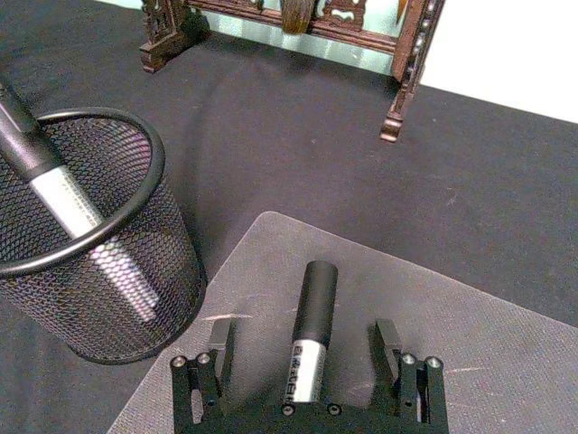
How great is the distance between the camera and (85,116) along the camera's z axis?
0.163 meters

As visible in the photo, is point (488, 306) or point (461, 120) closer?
point (488, 306)

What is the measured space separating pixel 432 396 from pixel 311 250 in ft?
0.383

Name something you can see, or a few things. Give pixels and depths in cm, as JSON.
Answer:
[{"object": "pen holder", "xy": [153, 288], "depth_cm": 15.7}, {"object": "table", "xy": [506, 163], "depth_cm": 28.2}]

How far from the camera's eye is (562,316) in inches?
7.92

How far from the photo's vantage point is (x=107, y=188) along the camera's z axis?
19.4 cm

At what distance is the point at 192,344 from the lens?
0.190 metres

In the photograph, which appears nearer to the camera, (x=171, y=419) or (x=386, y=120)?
(x=171, y=419)

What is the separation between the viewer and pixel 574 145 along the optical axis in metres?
0.295

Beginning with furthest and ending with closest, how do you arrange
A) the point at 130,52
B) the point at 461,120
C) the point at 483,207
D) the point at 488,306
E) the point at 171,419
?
the point at 130,52 > the point at 461,120 > the point at 483,207 > the point at 488,306 > the point at 171,419

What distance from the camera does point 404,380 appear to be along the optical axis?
5.19 inches

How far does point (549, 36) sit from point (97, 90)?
401 millimetres

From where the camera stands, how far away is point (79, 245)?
0.111 metres

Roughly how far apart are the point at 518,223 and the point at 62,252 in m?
0.265

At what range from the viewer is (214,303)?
0.205 meters

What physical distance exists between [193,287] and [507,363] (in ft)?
0.558

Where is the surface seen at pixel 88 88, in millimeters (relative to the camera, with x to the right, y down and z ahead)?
(-196, -128, 349)

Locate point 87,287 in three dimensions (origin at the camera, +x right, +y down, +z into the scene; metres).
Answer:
(-0.073, 0.026, 0.130)
